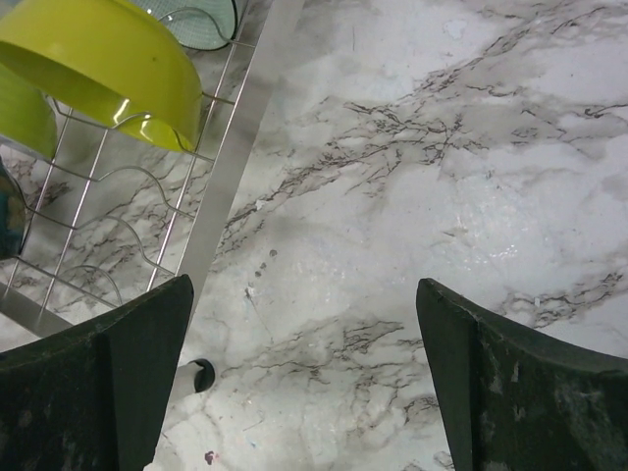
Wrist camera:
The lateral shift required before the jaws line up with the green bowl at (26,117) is 184 millimetres left.
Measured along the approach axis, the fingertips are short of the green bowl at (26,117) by 142 millimetres.
